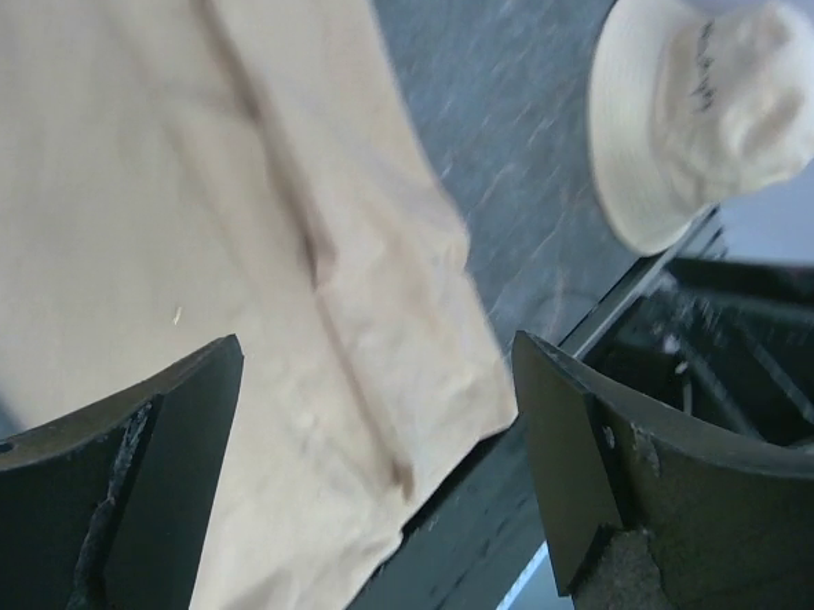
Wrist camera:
Turning the photo 90 degrees so its right edge becomes the bottom, would the hat near (701, 101) be below or above the gripper?

below

Which side edge of the image, right or left, would the tan cloth near (178, 156) reach first if pushed sideways along the shortest route out?

left

